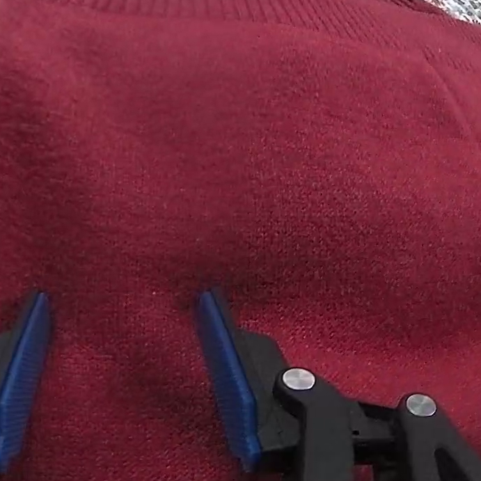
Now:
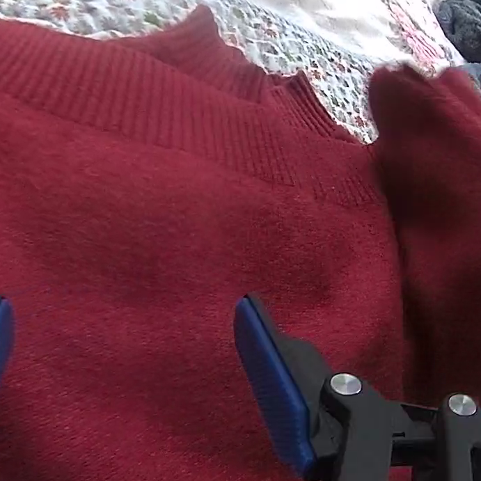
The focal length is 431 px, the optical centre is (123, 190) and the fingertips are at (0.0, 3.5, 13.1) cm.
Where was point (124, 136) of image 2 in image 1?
[217, 18]
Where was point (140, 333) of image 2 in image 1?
[298, 199]
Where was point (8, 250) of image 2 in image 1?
[122, 142]
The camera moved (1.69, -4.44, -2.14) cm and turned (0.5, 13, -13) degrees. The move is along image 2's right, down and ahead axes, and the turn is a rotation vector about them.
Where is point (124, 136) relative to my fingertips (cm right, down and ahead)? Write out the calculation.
Same point in image 1: (217, 18)
Lens distortion: too large to triangulate
Estimated depth ≈ 22.3 cm
Right of the camera = (x − centre x) × depth / focal length = (124 − 123) × 22.3 / 431 = 0.1 cm
Down from the camera = (y − centre y) × depth / focal length = (136 − 190) × 22.3 / 431 = -2.8 cm
Offset = (right, down, depth) − fingertips = (0.1, -2.8, 22.3) − (0.0, 3.5, 13.1) = (0.1, -6.3, 9.2) cm
Between the fingers? no
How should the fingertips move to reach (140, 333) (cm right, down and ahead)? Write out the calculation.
Same point in image 1: (298, 199)
Lens distortion: large, but it mostly cancels out here
Corrected for the turn = (298, 199) rotated by (-0.5, -13, 13) degrees = (186, 228)
Shift in y = 228 − 333 = -105 px
Pixels from centre = 228 − 190 = 38 px
Depth = (focal length × move down − pixels from centre × move ahead) / shift = (431 × (-4.44) − 38 × (-2.14)) / (-105) = (-1913.64 − (-81.32)) / (-105) = -1832.32 / (-105) = 17.5 cm
Right of the camera ≈ 0.7 cm
Down from the camera ≈ 6.0 cm
Offset = (right, down, depth) − fingertips = (0.7, 6.0, 17.5) − (0.0, 3.5, 13.1) = (0.7, 2.5, 4.4) cm
Between the fingers? no
